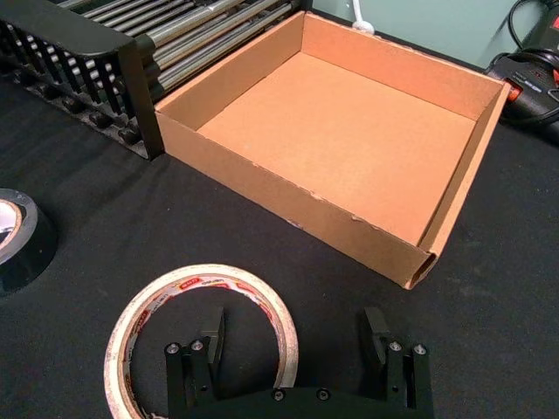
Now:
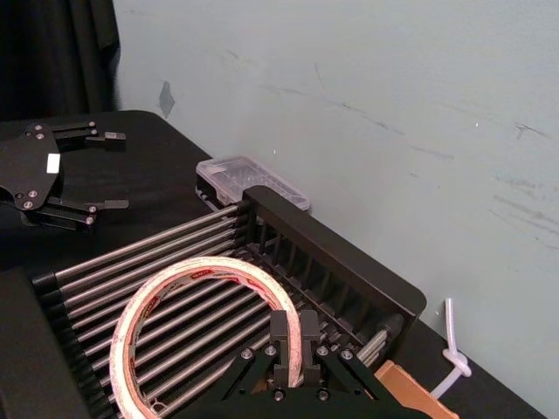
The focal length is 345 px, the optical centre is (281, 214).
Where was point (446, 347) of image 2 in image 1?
[355, 21]
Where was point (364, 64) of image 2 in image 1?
out of view
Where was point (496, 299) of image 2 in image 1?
out of view
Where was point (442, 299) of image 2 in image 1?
out of view
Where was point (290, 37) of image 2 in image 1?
out of view
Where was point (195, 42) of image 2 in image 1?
out of view
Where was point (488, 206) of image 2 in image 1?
out of view
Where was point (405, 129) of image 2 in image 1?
out of view
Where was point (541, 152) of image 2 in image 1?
out of view
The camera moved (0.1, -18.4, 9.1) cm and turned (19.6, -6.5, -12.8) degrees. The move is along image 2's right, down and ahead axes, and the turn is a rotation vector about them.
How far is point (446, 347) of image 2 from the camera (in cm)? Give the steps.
In image 1: (355, 21)
Lens distortion: small
Without the rotation = (355, 21) rotated by (-19.6, 6.5, 12.8) degrees = (412, 174)
Disparity in y = 174 - 347 = -173 px
Pixels from centre = 174 - 214 = -40 px
Depth = (focal length · move down - pixels from centre · move ahead) / disparity = (345 · (-18.4) - (-40) · 9.1) / (-173) = (-6348 - (-364)) / (-173) = -5984 / (-173) = 34.6 cm
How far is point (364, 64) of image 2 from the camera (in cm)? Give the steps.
In image 1: out of view, so can't triangulate
Estimated depth ≈ 34.6 cm
